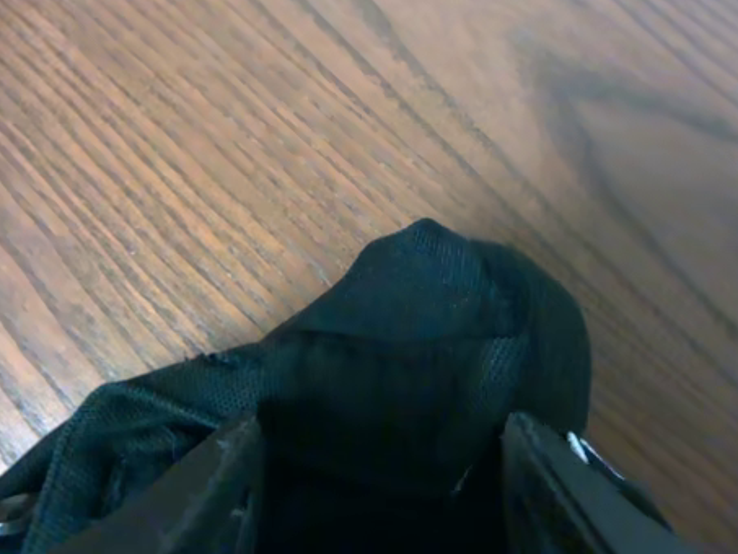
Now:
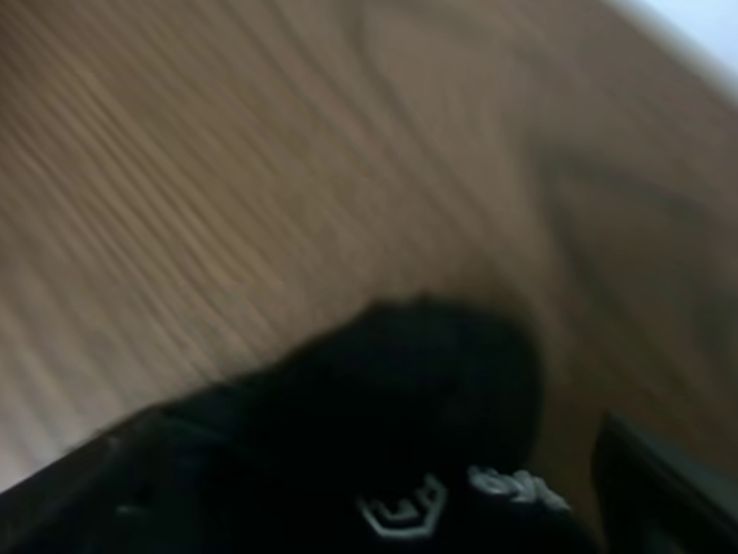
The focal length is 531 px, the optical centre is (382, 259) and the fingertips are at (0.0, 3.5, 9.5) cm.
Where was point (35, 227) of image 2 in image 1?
out of view
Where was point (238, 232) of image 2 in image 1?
[223, 187]
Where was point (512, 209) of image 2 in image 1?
[526, 143]
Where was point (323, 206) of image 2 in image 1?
[316, 152]
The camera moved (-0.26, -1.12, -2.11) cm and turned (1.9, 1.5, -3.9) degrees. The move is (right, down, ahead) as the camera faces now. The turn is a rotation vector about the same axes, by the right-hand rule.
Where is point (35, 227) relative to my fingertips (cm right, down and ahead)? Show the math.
Same point in image 1: out of view, so can't triangulate
Estimated depth ≈ 18.5 cm
Right of the camera ≈ -12.3 cm
Down from the camera ≈ -1.2 cm
Offset = (right, down, depth) - fingertips = (-12.3, -1.2, 18.5) - (0.0, 3.5, 9.5) = (-12.3, -4.7, 9.0) cm
If I closed now, would that point be between the fingertips? no
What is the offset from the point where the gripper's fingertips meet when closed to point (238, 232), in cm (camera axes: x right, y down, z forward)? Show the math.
Same point in image 1: (223, 187)
Lens distortion: small
Without the rotation = (223, 187) rotated by (-1.9, -1.5, 3.9) degrees = (213, 193)
Disparity in y = 193 - 232 = -39 px
Pixels from centre = 193 - 259 = -66 px
Depth = (focal length × move down - pixels from centre × move ahead) / disparity = (531 × (-1.12) - (-66) × (-2.11)) / (-39) = (-594.72 - 139.26) / (-39) = -733.98 / (-39) = 18.8 cm
Right of the camera = (x - centre x) × depth / focal length = (238 - 382) × 18.8 / 531 = -5.1 cm
Down from the camera = (y - centre y) × depth / focal length = (232 - 259) × 18.8 / 531 = -1.0 cm
Offset = (right, down, depth) - fingertips = (-5.1, -1.0, 18.8) - (0.0, 3.5, 9.5) = (-5.1, -4.5, 9.3) cm
If I closed now, would that point be between the fingertips? no
